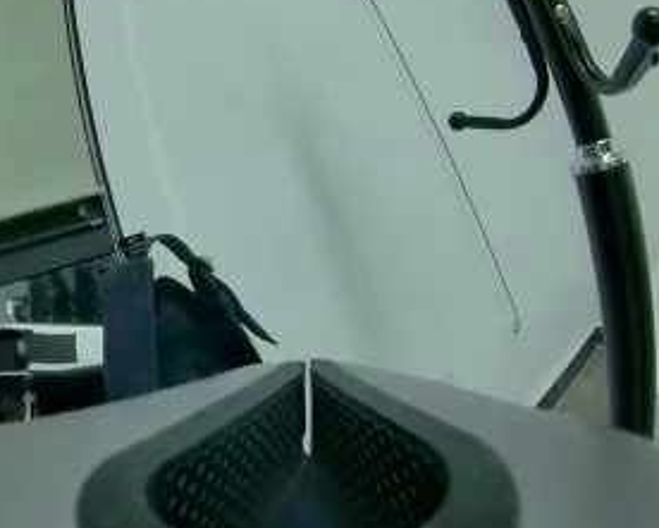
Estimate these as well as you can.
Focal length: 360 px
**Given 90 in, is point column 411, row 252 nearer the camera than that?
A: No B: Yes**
B

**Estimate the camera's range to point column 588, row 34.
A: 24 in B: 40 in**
B

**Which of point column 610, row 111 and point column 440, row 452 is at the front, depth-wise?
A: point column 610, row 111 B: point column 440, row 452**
B

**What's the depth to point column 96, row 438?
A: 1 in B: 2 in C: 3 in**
C

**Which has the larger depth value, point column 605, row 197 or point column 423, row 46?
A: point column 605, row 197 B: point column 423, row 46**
B

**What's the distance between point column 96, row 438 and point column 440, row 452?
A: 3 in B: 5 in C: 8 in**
A

